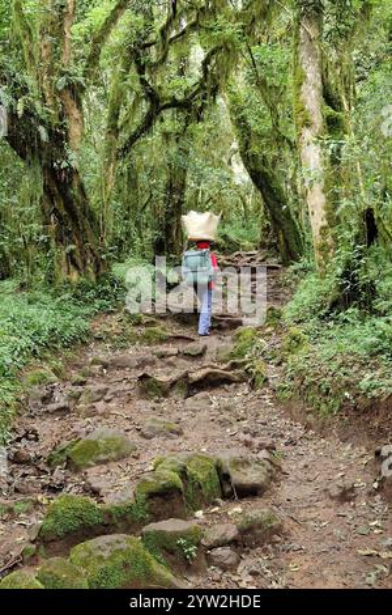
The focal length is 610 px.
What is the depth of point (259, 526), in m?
4.859
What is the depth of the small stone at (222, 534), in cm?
469.9
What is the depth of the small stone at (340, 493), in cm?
539.8
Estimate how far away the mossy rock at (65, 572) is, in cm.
392.0
